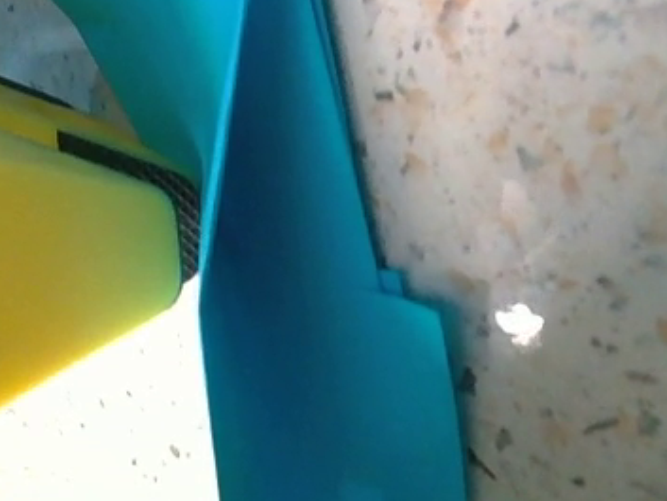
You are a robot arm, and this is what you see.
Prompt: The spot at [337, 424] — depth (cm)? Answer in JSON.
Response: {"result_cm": 9.1}

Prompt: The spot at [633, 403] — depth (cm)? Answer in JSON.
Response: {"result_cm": 6.7}

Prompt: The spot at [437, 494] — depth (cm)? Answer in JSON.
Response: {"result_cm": 8.5}

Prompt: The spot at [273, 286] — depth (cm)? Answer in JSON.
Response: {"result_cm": 9.1}

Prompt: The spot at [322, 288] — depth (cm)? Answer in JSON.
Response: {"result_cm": 8.8}

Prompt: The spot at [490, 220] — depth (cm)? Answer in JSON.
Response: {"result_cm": 7.4}

